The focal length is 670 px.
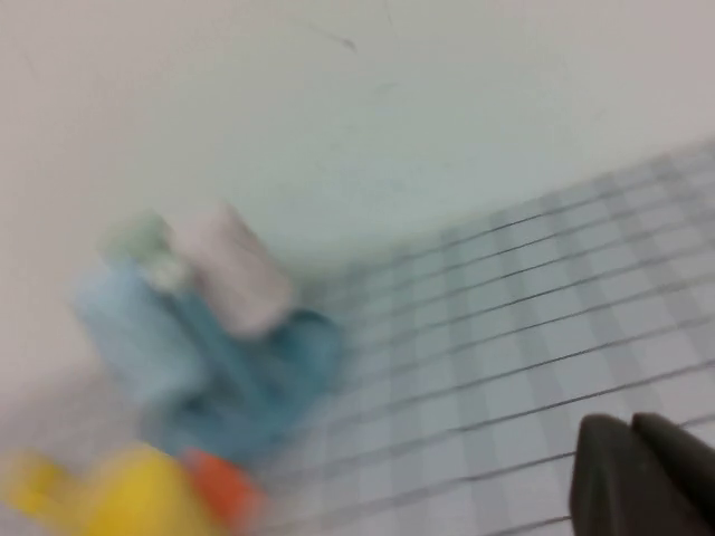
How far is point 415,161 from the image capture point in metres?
0.585

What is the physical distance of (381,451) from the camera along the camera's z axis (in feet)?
1.358

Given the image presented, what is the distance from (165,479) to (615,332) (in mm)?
278

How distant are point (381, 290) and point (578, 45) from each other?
0.246 meters

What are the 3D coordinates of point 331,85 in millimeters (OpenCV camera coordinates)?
(-15, -158, 559)

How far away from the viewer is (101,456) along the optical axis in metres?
0.597

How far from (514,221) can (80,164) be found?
0.401 m

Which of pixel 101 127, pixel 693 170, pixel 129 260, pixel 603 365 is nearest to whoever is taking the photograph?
pixel 603 365

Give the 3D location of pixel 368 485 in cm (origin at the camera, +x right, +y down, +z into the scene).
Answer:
(1.1, 12.3, 39.8)

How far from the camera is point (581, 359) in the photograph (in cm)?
40.3

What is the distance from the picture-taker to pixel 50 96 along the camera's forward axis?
23.61 inches

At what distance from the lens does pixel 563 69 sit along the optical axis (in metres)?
0.534

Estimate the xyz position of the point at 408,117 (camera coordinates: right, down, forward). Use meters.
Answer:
(0.050, -0.133, 0.566)

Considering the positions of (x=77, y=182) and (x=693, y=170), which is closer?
(x=693, y=170)

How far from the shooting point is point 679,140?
55.6 cm

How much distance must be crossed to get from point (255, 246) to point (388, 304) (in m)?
0.122

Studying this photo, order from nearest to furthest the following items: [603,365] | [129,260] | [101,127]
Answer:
1. [603,365]
2. [129,260]
3. [101,127]

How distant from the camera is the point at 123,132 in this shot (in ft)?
2.000

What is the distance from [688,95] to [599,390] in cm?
29.2

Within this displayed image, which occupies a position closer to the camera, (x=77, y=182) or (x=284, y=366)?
(x=284, y=366)

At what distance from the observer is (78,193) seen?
0.656 meters

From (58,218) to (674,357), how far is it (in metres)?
0.565

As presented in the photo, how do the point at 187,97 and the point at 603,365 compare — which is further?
the point at 187,97
